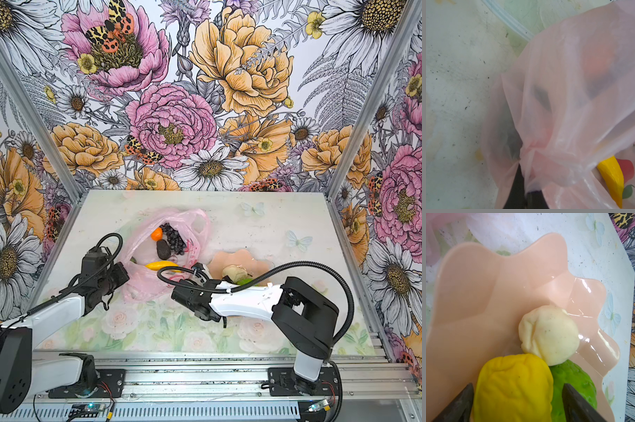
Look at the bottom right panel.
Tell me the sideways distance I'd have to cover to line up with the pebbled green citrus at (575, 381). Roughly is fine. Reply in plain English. The TCP must translate sideways to align with the pebbled green citrus at (575, 381), by 0.06 m right.
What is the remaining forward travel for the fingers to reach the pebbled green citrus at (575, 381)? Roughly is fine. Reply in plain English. Measured along the approach axis, the fingertips are short of the pebbled green citrus at (575, 381) by 0.02 m.
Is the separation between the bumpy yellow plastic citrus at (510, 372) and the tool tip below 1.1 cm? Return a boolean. false
